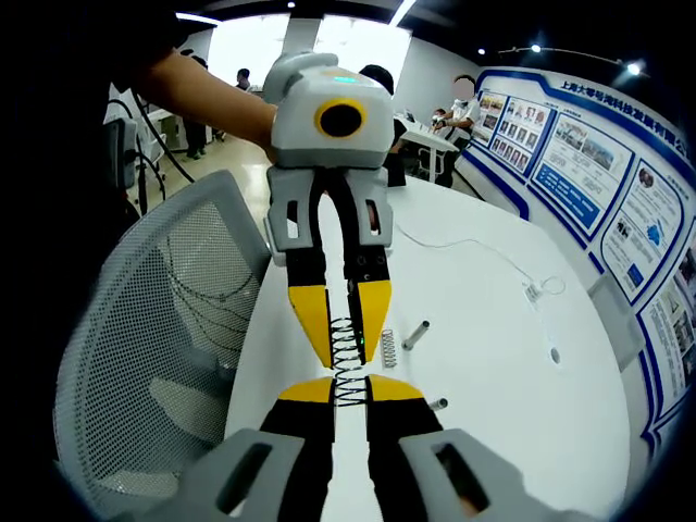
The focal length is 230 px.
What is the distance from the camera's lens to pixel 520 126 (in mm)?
2106

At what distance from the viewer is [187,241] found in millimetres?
225

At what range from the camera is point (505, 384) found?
10.84 inches

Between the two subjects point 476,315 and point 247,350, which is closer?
point 247,350

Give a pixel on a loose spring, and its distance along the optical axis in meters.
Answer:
[388,348], 0.287 meters

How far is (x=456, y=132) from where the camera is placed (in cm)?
204.5

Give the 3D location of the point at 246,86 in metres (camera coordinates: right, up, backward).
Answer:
(-1.664, 2.885, -2.468)

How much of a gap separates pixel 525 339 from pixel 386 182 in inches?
17.02

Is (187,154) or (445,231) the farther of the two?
(187,154)

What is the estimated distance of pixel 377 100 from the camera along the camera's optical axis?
9.9 cm

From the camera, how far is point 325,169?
147mm

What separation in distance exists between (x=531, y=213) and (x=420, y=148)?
62.09 inches

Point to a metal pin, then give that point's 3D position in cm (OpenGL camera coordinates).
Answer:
(415, 336), at (8.1, -8.5, -27.5)

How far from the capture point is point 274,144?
0.118 metres

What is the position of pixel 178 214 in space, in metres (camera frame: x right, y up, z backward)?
(-0.201, 0.064, -0.206)

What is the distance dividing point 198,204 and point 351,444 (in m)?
0.334

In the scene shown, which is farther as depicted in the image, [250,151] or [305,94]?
[250,151]

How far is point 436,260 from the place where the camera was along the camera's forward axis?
1.493 ft

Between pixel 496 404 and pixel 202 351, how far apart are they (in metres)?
0.421
